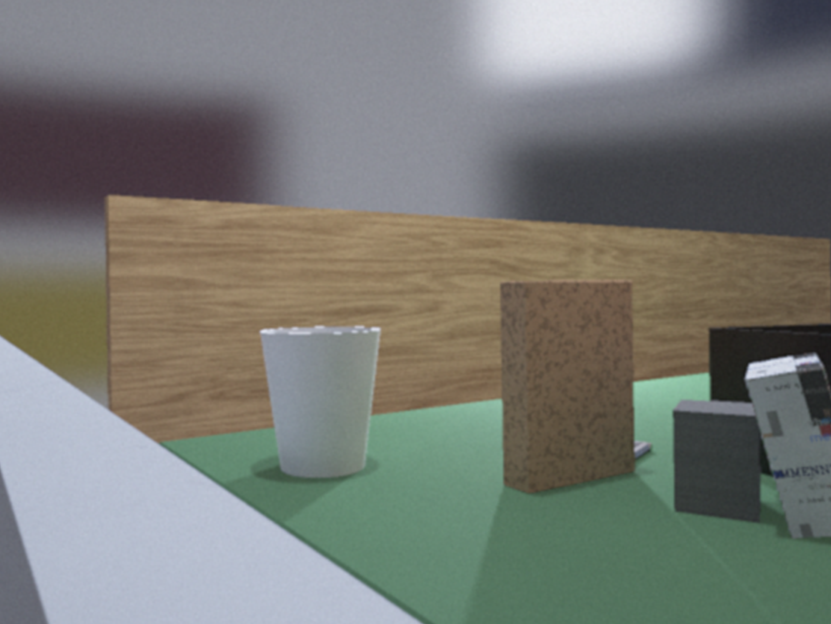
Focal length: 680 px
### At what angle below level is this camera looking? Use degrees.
~1°.

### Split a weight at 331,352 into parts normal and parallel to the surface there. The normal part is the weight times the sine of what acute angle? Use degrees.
~8°.

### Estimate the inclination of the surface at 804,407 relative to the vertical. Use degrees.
~0°.

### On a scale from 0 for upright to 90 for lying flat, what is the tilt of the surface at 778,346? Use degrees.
~0°.

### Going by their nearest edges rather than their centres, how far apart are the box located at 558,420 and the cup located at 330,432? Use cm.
~9 cm.

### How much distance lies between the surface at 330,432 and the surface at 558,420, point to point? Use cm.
~15 cm.

